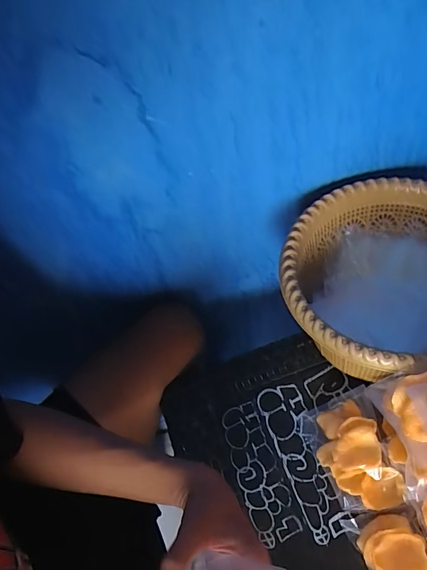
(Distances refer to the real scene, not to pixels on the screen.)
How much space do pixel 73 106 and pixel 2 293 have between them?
238 millimetres

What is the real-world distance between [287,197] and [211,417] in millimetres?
295

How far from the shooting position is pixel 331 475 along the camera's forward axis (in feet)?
1.407

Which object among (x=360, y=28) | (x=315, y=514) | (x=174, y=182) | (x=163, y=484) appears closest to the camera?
(x=163, y=484)

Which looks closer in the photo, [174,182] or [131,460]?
[131,460]

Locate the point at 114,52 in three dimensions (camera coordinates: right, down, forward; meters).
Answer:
(-0.072, -0.167, 0.434)

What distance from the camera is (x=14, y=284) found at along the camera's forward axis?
554 millimetres

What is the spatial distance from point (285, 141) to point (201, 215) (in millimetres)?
128

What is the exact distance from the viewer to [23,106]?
442 millimetres

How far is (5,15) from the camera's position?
15.87 inches

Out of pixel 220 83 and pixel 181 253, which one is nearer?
pixel 220 83

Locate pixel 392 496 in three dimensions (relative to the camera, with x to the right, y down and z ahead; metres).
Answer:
(0.200, 0.232, 0.378)

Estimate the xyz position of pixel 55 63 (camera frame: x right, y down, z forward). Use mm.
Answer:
(-119, -155, 433)

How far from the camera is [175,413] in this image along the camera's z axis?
20.65 inches

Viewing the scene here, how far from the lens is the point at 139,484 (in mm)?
352

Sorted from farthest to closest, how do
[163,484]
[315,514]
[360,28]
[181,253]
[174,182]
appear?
1. [181,253]
2. [174,182]
3. [360,28]
4. [315,514]
5. [163,484]

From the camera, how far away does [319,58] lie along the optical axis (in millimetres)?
465

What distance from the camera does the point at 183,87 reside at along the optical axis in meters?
0.460

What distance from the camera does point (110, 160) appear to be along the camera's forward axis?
1.602 feet

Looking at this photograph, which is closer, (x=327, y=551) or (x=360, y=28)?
(x=327, y=551)

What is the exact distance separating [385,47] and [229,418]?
414mm

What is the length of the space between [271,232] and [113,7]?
280 millimetres

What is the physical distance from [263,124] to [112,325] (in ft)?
1.007
